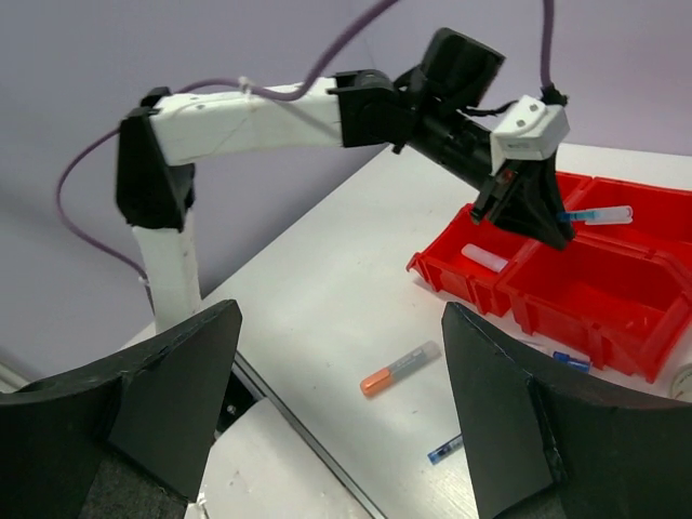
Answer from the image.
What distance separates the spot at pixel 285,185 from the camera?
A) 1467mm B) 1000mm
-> B
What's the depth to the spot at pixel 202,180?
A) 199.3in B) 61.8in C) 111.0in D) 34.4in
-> D
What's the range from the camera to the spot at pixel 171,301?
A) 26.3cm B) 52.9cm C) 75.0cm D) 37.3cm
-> B
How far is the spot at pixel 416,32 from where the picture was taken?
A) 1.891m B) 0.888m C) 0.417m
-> B
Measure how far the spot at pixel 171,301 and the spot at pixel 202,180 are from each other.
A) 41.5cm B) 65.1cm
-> A
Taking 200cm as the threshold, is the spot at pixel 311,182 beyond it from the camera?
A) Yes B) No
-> B
